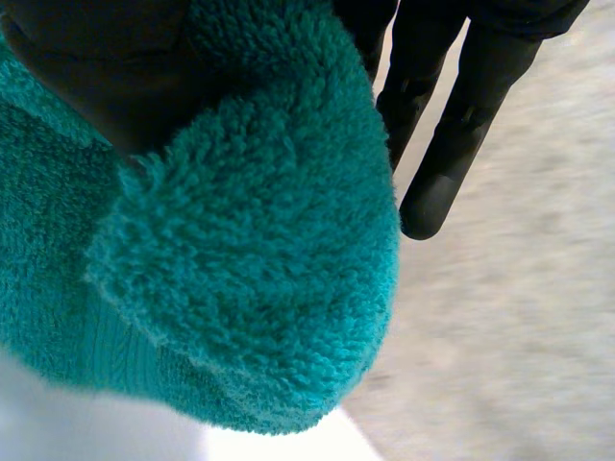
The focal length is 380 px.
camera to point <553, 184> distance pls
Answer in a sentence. The estimated depth of point <553, 184> from the camera is 20.5 in.
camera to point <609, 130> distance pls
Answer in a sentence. The estimated depth of point <609, 130> from the camera is 20.1 in.
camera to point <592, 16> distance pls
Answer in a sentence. The estimated depth of point <592, 16> from the camera is 21.4 in.
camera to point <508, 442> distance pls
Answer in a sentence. The estimated depth of point <508, 442> from the camera is 18.9 in.
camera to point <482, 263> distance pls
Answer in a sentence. The estimated depth of point <482, 263> from the camera is 20.8 in.
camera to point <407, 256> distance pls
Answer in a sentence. The estimated depth of point <407, 256> from the camera is 22.1 in.
